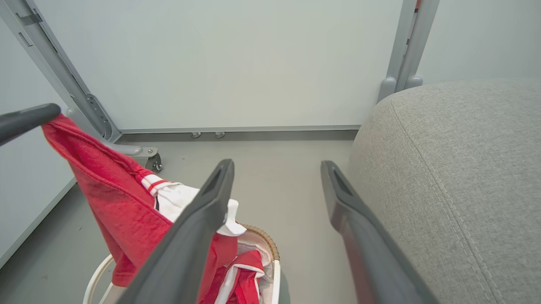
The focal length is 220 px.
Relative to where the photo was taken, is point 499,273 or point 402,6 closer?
point 499,273

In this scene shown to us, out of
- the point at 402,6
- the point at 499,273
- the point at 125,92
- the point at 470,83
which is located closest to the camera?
the point at 499,273

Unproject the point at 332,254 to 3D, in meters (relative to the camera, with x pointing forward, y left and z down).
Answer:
(0.491, -0.138, 0.228)

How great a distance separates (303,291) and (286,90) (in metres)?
0.508

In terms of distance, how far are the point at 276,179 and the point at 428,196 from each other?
46.9cm

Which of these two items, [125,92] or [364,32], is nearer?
[364,32]

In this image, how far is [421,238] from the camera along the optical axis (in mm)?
211

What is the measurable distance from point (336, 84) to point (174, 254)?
2.084ft

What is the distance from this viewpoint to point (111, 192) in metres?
0.179

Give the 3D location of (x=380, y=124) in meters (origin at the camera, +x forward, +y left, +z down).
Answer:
(0.336, -0.170, -0.042)

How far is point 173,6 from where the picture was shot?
52.2cm

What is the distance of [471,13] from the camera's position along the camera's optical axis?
46.8 centimetres

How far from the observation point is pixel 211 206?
0.082 metres

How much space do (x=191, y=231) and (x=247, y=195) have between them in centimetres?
57.5

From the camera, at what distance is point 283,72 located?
2.002 feet

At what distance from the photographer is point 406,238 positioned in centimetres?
22.6

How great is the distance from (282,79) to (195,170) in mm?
409

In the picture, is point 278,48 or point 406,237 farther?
point 278,48

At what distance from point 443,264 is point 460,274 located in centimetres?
1.4

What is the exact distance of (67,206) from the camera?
67.9 cm

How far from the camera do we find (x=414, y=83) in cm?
58.2

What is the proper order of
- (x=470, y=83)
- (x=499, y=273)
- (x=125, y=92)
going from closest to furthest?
(x=499, y=273) → (x=470, y=83) → (x=125, y=92)

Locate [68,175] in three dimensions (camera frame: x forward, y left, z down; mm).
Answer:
(628, 600, 71)
